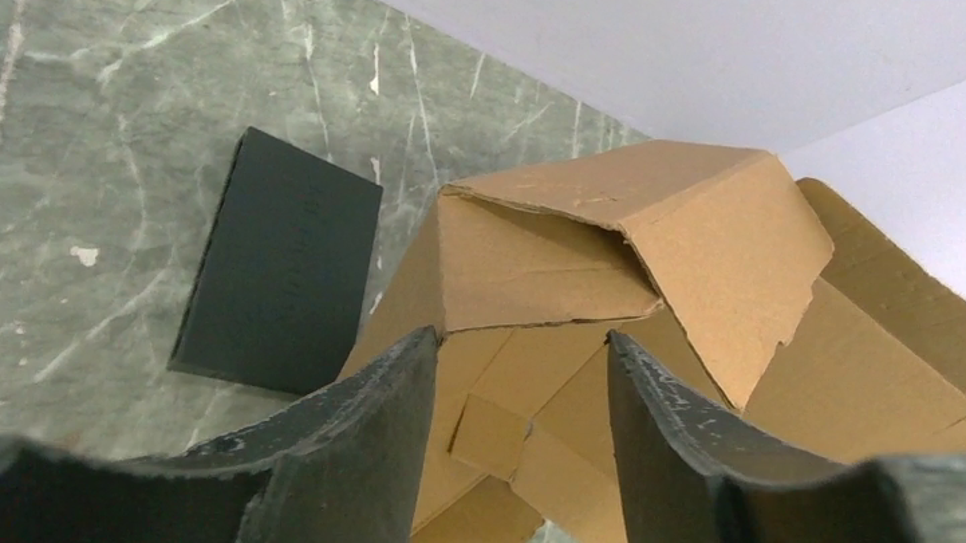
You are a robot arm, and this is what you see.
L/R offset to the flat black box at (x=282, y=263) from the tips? Left: 6in.
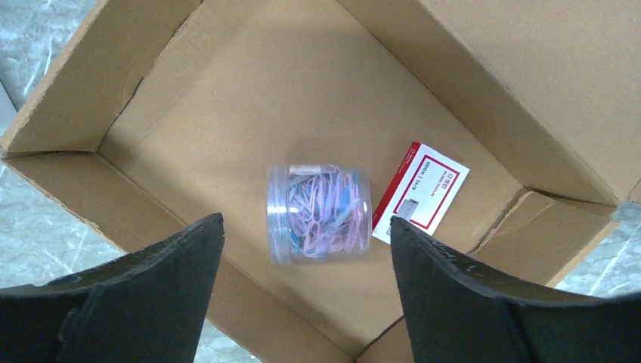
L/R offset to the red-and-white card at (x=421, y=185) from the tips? Right: 3in.
